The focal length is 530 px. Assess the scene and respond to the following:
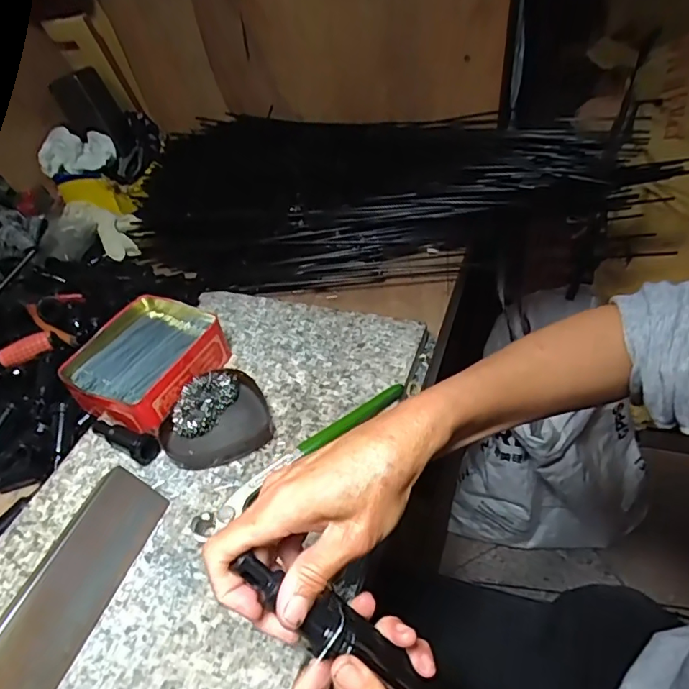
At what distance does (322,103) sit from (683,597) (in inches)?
43.78

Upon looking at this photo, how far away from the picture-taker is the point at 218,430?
46.2 cm

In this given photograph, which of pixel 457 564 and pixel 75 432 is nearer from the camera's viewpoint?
pixel 75 432

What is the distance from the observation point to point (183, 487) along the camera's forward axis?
0.427m

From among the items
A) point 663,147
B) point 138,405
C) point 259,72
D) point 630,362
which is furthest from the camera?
point 663,147

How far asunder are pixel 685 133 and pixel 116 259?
3.331ft

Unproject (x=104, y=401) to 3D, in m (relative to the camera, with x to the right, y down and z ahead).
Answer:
(-0.202, 0.048, 0.448)

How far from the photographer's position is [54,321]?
550 millimetres

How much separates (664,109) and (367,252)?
2.447 feet

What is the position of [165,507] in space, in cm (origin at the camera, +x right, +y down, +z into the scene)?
(-13.9, 12.7, 41.4)

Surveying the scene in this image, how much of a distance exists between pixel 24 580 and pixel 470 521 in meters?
0.905

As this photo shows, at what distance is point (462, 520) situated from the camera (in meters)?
1.127

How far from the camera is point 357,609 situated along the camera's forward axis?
29.4cm

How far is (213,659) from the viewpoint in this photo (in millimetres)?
335

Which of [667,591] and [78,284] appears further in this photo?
[667,591]

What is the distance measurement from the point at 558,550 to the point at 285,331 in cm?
86.0

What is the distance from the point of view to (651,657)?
15.24 inches

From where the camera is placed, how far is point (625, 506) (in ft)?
3.531

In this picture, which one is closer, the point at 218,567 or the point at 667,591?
the point at 218,567

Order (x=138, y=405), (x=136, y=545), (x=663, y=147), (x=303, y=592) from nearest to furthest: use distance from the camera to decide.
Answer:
(x=303, y=592) < (x=136, y=545) < (x=138, y=405) < (x=663, y=147)

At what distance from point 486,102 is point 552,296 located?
54.9 cm

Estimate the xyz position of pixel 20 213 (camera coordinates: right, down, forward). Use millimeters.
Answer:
(-390, -158, 641)

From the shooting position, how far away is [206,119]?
0.779 meters
